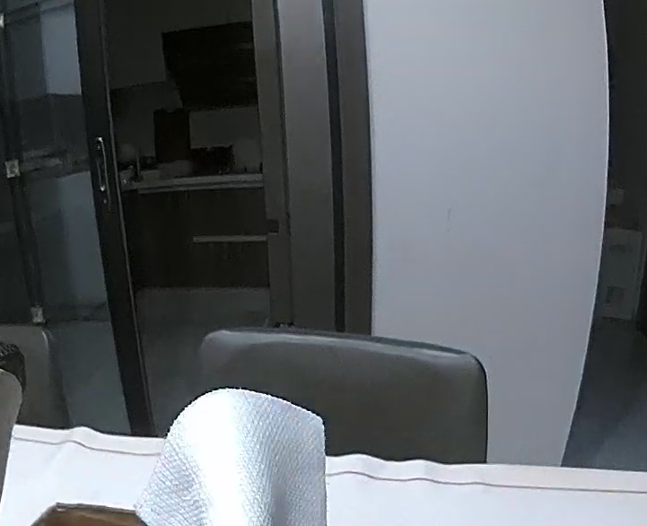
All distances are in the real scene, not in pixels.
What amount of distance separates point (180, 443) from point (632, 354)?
10.469ft

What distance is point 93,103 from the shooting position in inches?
56.88

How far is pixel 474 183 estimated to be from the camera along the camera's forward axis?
1287 millimetres

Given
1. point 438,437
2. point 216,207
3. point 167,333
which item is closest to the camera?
point 438,437

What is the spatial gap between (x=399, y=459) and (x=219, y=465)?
1.726ft

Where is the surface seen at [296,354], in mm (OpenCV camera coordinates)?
(-32, 107, 646)

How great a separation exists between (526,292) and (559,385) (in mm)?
279

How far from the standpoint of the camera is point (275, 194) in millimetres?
1614

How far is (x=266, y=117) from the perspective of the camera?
157.2 centimetres

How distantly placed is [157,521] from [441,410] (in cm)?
52.2

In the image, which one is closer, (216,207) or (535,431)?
(535,431)

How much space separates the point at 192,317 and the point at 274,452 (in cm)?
304.3

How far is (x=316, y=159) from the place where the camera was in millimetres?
1474

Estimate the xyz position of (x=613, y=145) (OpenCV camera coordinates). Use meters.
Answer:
(1.811, -0.836, 3.107)

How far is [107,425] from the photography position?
1.789 metres

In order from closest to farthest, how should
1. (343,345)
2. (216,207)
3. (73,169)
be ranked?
(343,345) < (73,169) < (216,207)

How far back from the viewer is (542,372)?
4.502ft

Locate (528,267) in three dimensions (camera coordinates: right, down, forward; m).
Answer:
(0.506, -0.010, 1.315)

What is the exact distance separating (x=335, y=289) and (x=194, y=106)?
2417 mm

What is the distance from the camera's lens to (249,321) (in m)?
2.979

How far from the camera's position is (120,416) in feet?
5.810

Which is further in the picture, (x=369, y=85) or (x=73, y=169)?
(x=73, y=169)
